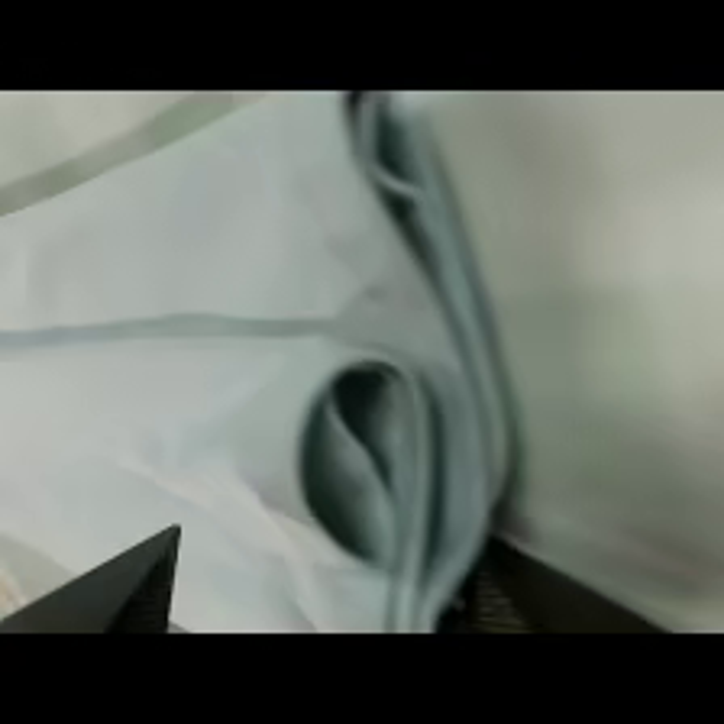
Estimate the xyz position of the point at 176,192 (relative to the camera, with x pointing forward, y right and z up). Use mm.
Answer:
(195, -36, 55)

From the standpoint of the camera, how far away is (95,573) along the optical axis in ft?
0.521

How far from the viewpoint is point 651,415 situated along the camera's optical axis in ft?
0.436

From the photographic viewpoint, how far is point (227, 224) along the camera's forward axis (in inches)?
7.38

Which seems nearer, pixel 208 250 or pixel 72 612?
pixel 72 612

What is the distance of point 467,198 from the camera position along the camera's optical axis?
5.42 inches

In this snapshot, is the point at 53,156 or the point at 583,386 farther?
the point at 53,156

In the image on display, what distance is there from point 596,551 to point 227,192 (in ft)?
0.389

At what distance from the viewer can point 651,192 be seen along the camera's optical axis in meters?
0.115

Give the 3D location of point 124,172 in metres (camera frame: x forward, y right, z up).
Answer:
(0.207, -0.053, 0.064)

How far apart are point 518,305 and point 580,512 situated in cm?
4.6

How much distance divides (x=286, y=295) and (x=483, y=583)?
0.084m

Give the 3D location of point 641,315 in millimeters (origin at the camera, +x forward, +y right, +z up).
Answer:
(125, 55, 15)

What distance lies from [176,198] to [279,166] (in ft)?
0.137

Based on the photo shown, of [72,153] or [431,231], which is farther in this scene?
[72,153]

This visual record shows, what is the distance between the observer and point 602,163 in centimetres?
11.8

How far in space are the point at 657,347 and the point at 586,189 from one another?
0.029 metres

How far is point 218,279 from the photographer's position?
0.198 meters

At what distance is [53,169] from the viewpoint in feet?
0.765

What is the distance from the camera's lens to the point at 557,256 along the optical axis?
13.1 cm

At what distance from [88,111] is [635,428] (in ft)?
0.536
